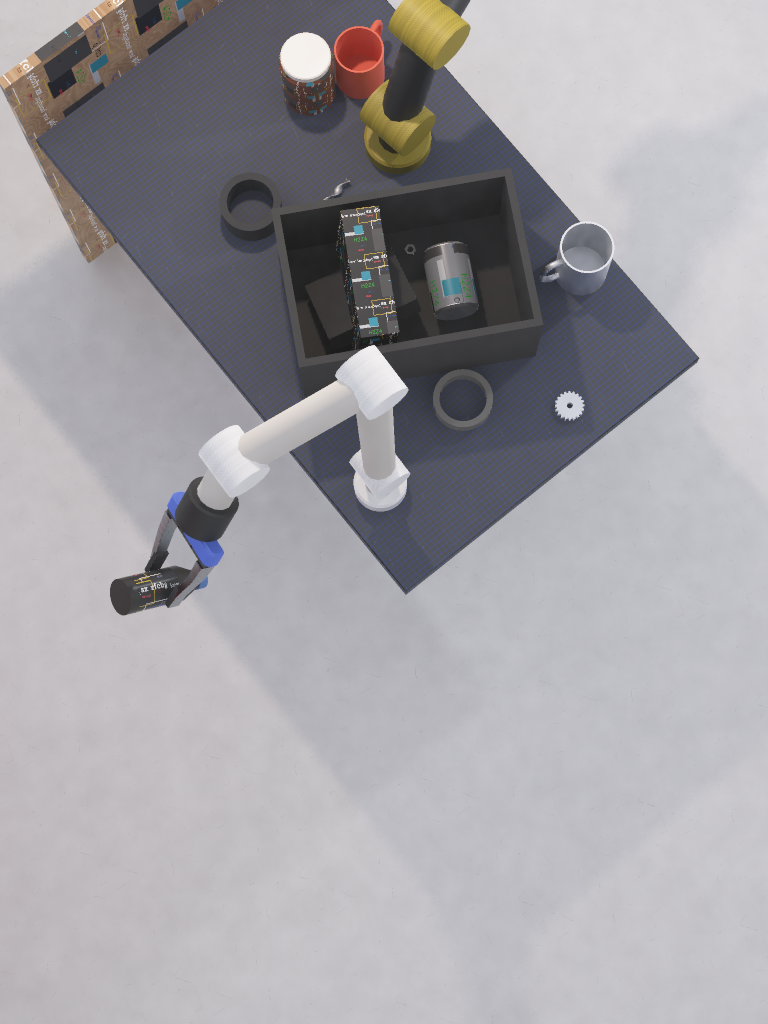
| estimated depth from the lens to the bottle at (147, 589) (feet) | 8.5 |
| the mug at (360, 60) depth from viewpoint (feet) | 10.4 |
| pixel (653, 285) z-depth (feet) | 12.2 |
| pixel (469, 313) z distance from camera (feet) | 10.0 |
